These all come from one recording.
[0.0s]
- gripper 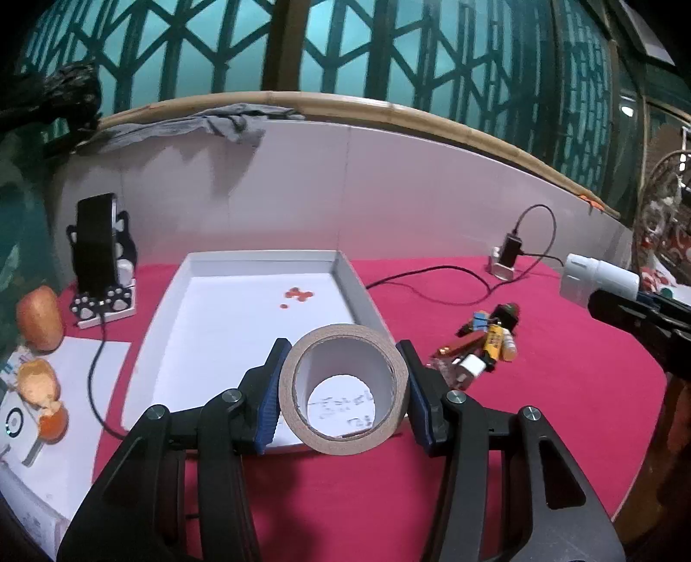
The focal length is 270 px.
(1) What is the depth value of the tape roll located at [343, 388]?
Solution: 9.9 inches.
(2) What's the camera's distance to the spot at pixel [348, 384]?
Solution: 10.2 inches.
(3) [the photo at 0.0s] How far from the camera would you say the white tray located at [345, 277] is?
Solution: 15.8 inches.
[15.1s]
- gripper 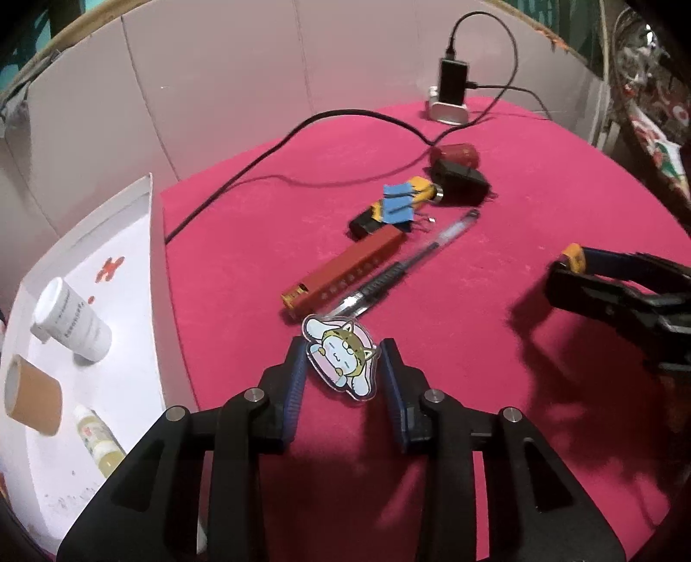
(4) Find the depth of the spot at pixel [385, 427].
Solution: 4.2 inches.
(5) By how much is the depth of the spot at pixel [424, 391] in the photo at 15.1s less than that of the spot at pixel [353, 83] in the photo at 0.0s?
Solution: 17.5 inches.
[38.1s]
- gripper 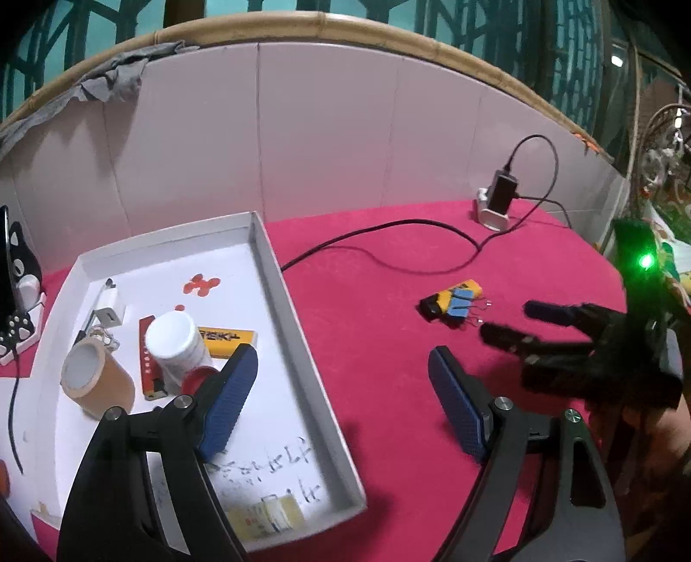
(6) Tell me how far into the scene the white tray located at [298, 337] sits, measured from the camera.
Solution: 6.9 inches.
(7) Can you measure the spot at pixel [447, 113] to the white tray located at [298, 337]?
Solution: 16.2 inches.
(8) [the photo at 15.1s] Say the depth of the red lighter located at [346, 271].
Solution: 5.5 inches.
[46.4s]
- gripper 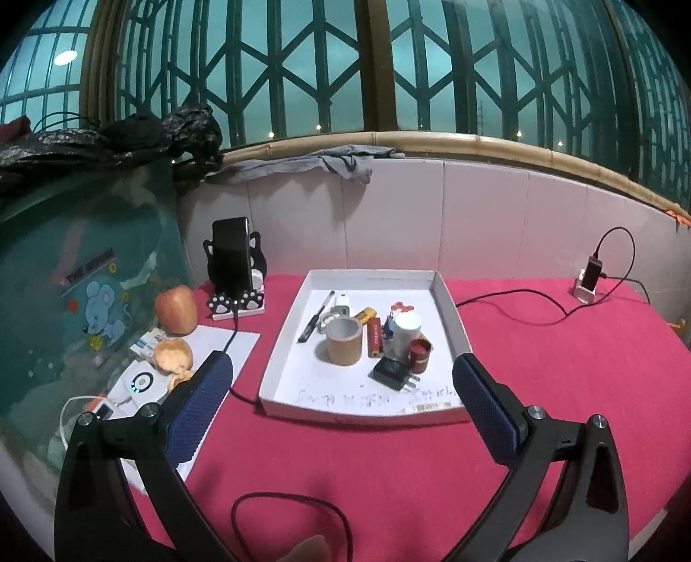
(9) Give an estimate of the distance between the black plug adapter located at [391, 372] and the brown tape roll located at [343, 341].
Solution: 2.8 inches.
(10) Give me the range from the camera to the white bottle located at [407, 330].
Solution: 12.8 inches.
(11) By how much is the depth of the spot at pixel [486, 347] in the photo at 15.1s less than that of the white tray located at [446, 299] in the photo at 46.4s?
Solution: 12.0 inches.
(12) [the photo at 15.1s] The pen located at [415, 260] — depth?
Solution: 6.1 inches.
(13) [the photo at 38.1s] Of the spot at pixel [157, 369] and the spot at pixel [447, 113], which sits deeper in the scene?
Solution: The spot at pixel [447, 113].
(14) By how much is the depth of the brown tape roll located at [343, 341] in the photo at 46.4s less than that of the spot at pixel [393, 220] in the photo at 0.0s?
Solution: 6.6 inches.
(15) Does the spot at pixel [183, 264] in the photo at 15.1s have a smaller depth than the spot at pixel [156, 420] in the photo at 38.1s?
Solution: No.
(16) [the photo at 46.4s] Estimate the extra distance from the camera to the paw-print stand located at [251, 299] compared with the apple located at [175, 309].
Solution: 2.7 inches.
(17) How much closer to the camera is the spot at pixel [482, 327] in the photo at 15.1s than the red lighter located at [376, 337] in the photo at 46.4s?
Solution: 9.7 inches.
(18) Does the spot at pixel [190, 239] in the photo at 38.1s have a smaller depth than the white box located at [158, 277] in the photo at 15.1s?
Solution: No.
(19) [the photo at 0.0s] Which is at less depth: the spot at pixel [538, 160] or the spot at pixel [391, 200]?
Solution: The spot at pixel [391, 200].
